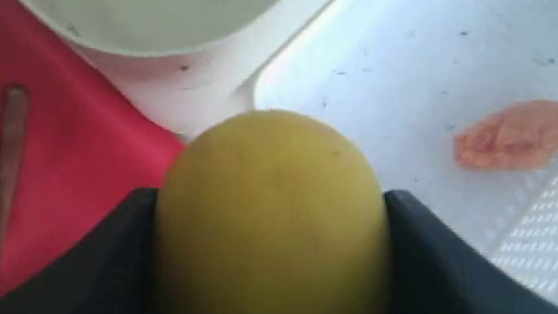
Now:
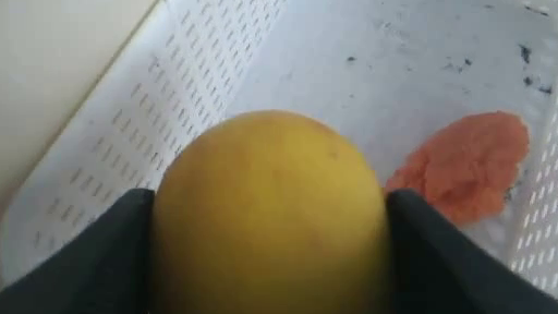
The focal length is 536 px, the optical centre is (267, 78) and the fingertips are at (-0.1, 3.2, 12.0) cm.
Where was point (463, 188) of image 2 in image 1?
[522, 145]
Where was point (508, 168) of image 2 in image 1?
[556, 142]
